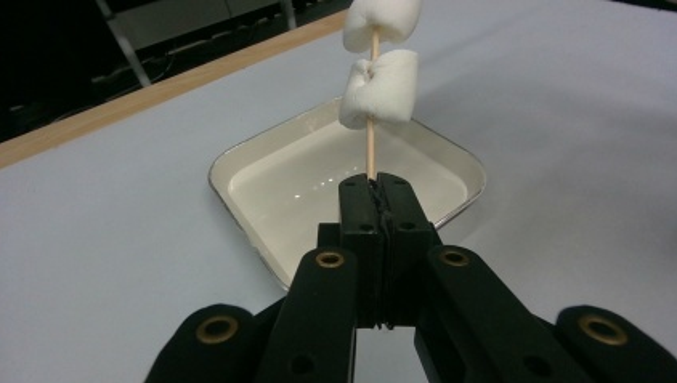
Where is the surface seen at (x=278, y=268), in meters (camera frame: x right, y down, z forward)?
(-0.034, 0.044, 0.199)

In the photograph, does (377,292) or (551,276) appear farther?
(551,276)

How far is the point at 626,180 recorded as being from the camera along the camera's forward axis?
0.228 m

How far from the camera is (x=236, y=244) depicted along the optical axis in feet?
0.739

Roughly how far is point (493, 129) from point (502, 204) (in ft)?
0.263

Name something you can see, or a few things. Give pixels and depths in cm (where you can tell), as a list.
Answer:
- tray [238, 172]: 26.7 cm
- thin wooden skewer [369, 149]

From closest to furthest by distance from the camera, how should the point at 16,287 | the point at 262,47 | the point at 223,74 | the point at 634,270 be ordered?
the point at 634,270, the point at 16,287, the point at 223,74, the point at 262,47

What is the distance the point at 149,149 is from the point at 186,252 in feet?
0.435

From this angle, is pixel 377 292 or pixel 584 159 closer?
pixel 377 292

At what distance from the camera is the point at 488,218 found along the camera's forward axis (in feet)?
0.716

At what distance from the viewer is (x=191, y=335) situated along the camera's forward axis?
0.055m

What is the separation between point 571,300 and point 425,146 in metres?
0.132

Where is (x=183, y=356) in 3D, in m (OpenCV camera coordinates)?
(-0.023, 0.024, 0.051)

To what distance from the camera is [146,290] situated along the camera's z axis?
0.685ft

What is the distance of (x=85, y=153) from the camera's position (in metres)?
0.315

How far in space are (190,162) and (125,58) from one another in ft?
4.981

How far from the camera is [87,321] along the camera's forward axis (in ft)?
0.651

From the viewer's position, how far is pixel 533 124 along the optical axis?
0.907 ft
